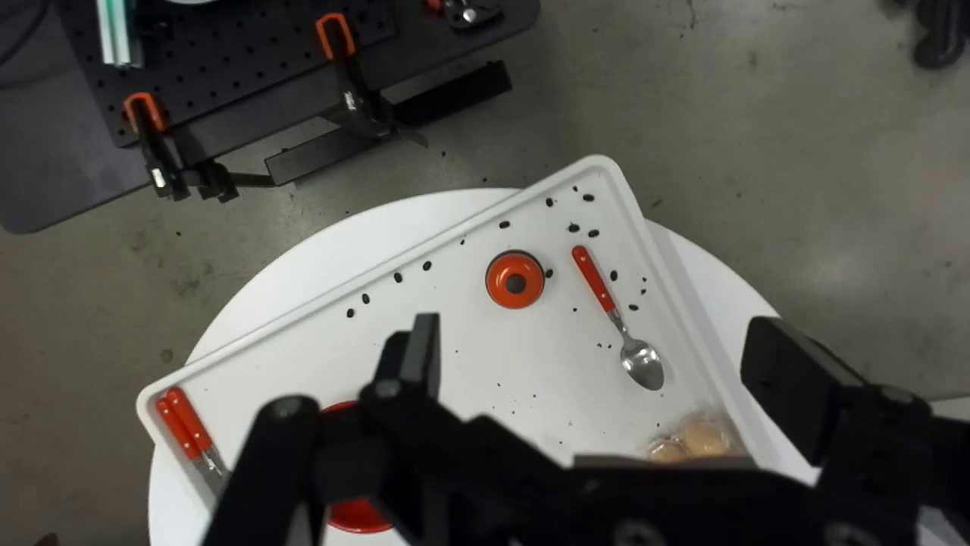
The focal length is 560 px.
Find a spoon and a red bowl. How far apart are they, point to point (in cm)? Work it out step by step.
Spoon: at (641, 361), depth ≈ 66.9 cm
Red bowl: at (355, 516), depth ≈ 67.4 cm
Gap in the image plane ≈ 39.4 cm
Depth gap = 67.4 − 66.9 = 0.5 cm
Distance = √(gap in the image plane² + depth gap²) = √(39.4² + 0.5²) = 39.4 cm
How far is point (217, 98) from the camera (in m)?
0.544
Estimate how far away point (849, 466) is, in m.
0.090
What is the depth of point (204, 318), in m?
1.583
